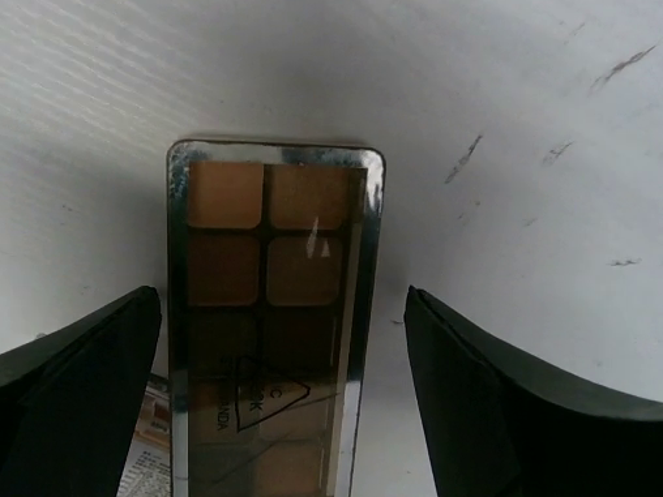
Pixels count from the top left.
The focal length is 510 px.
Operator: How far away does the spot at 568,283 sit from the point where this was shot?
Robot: 16.1 centimetres.
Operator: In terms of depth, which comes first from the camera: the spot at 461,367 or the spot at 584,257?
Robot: The spot at 461,367.
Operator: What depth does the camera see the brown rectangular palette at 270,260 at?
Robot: 12.9 centimetres.
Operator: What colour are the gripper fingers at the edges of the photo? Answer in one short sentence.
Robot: The gripper fingers are black.
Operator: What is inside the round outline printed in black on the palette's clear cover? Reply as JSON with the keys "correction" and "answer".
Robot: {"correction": "The printed outline is a triangle, not round.", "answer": "small black lettering"}
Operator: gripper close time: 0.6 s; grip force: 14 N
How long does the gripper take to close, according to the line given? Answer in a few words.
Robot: 0.6 s
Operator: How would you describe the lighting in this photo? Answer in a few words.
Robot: Dim, with some glare
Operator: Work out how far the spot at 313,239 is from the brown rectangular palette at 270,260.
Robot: 1.2 centimetres.
